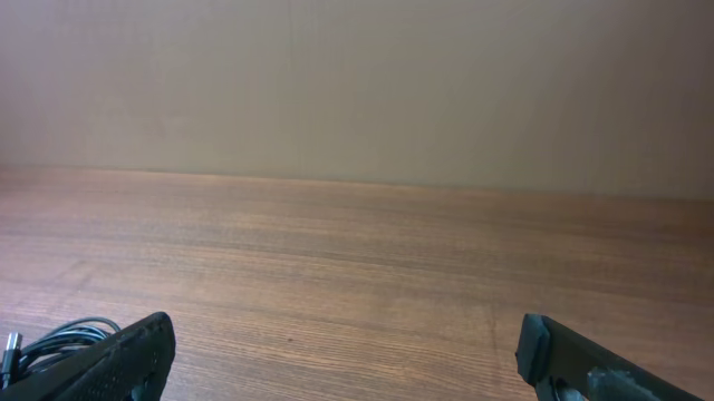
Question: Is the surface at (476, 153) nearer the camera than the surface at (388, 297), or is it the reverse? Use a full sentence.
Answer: Measured from the camera, the closer of the surface at (476, 153) and the surface at (388, 297) is the surface at (388, 297).

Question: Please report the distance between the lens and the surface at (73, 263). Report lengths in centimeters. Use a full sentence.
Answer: By my estimate, the surface at (73, 263) is 44.3 cm from the camera.

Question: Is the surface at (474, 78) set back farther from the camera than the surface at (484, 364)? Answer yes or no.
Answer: yes

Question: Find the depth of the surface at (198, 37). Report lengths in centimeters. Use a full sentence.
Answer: In camera coordinates, the surface at (198, 37) has a depth of 58.7 cm.

